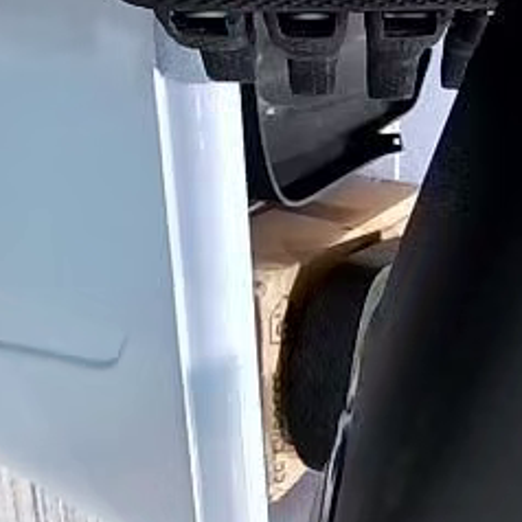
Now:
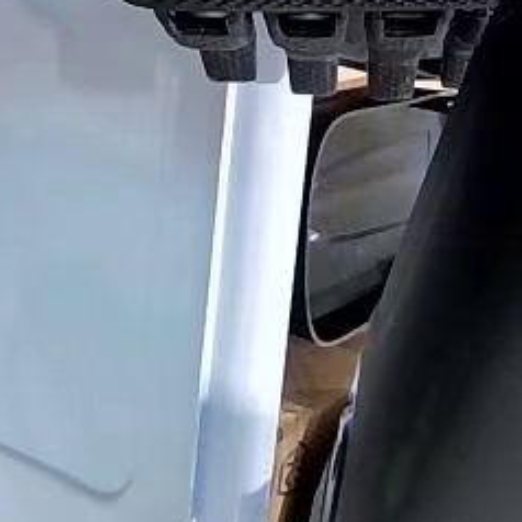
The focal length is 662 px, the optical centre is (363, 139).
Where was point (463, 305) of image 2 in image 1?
on the gripper
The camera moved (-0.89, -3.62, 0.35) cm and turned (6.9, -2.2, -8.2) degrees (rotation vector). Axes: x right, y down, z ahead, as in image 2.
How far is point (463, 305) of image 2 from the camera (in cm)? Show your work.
In image 1: it moves with the camera, so can't triangulate
Depth ≈ 7.2 cm
